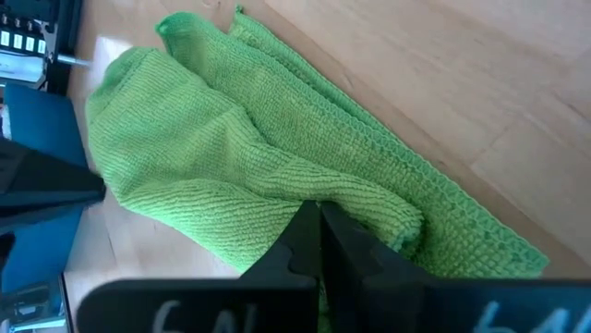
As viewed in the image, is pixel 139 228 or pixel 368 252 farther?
pixel 139 228

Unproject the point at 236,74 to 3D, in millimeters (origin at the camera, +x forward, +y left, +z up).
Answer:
(150, 29, 45)

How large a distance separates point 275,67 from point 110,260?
0.904 ft

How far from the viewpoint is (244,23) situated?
0.153 meters

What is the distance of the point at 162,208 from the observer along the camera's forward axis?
5.40 inches

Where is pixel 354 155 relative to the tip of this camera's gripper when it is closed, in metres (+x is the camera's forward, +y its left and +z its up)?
(0.001, -0.011, 0.022)

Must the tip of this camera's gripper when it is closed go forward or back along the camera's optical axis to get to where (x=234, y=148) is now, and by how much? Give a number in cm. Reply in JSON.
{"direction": "forward", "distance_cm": 2.8}

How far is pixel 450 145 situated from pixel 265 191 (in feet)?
0.226

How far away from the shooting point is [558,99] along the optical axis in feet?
0.240

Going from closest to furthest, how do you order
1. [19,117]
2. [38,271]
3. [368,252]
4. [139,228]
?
1. [368,252]
2. [139,228]
3. [19,117]
4. [38,271]

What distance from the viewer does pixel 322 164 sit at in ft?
0.388

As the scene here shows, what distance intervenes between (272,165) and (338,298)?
0.192 feet

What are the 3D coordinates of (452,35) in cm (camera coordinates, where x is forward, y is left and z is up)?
(8.9, -4.8, 3.9)

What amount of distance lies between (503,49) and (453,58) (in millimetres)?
13

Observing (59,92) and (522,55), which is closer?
(522,55)

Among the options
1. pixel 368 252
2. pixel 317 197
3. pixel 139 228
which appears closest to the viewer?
pixel 368 252

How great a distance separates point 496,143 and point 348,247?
51mm

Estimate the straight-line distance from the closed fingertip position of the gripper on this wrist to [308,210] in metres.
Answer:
0.017

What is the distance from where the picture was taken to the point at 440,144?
93 mm

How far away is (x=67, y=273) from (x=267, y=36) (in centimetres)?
49.1

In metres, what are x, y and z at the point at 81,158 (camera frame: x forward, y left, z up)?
(0.386, 0.276, 0.008)

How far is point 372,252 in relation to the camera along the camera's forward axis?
0.068 m

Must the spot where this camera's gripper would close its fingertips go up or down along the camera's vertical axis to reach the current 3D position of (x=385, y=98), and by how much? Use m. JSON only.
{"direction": "up", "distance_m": 0.042}

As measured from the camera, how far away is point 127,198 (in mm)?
148

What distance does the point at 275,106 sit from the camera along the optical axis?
13.4 cm

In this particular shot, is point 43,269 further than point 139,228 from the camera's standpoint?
Yes

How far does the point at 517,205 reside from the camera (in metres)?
0.080
